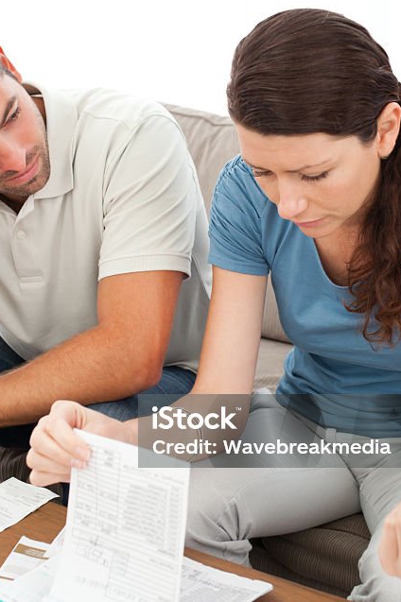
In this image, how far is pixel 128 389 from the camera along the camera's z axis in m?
1.50

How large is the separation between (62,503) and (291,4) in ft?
5.13

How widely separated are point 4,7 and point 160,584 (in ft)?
8.48

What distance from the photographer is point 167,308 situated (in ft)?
4.89

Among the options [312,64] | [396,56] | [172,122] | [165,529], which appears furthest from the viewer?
[396,56]

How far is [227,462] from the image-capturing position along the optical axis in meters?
1.37

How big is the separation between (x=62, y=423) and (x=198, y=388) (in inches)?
14.4

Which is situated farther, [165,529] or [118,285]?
[118,285]

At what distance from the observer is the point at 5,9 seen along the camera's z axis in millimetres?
3009

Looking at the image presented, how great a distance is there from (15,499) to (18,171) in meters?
0.56

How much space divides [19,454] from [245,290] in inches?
28.9

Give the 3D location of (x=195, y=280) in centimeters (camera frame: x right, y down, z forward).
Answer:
(-1, -4, 169)

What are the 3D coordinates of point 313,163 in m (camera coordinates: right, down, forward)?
(0.14, -0.17, 1.07)

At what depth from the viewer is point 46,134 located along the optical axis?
5.12 feet

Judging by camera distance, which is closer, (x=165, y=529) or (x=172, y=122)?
(x=165, y=529)

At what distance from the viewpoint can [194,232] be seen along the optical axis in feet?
5.20

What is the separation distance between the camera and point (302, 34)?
1038mm

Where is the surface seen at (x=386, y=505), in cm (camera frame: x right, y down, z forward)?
(28, 30, 130)

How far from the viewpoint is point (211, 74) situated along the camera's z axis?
261cm

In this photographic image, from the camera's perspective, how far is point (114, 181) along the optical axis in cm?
153

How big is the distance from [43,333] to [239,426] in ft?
1.66

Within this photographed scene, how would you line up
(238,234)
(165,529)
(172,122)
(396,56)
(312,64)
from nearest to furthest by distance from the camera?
(165,529), (312,64), (238,234), (172,122), (396,56)

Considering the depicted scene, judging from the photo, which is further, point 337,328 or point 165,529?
point 337,328
